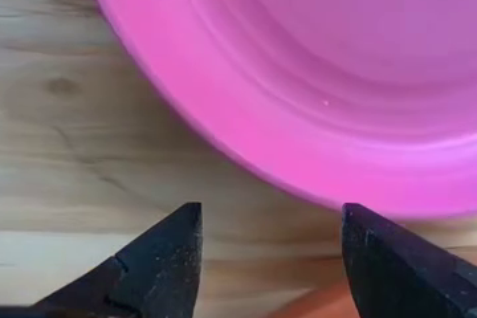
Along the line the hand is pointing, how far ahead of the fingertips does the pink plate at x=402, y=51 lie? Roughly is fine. 4 centimetres
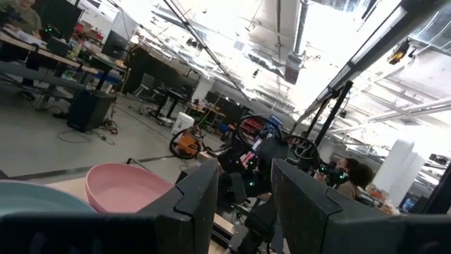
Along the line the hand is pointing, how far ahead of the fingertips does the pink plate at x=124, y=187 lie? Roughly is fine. 29 centimetres
